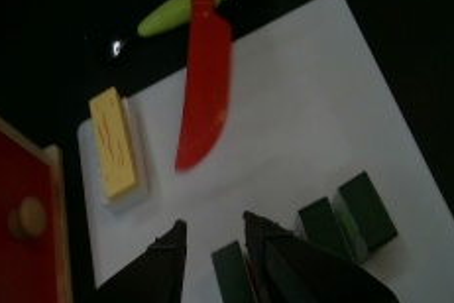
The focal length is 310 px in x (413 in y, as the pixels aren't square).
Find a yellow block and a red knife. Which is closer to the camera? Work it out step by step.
Yellow block: at (113, 144), depth ≈ 27.8 cm
Red knife: at (205, 69), depth ≈ 30.9 cm
Compare the depths: 27.8 < 30.9
Closer: yellow block
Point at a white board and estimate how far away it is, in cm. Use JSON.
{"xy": [333, 109], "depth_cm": 27.4}
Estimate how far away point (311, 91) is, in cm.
28.2
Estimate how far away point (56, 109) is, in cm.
35.0
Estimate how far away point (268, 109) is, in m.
0.287
